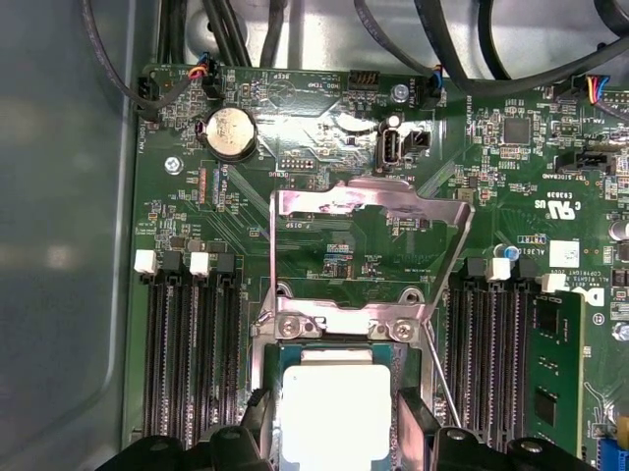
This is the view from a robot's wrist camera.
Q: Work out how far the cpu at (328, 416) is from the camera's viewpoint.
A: around 147 mm
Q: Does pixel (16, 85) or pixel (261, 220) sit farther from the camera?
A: pixel (261, 220)
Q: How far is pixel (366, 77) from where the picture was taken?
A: around 165 mm
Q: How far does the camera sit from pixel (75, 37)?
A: around 124 mm
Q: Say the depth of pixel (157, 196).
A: around 164 mm
